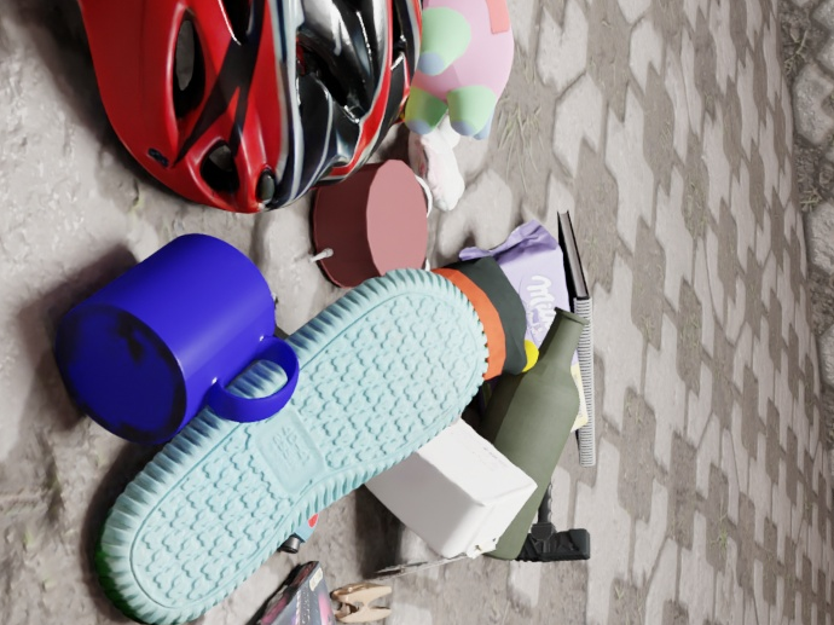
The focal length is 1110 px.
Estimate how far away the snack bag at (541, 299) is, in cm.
98.3
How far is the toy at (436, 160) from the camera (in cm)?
90.1
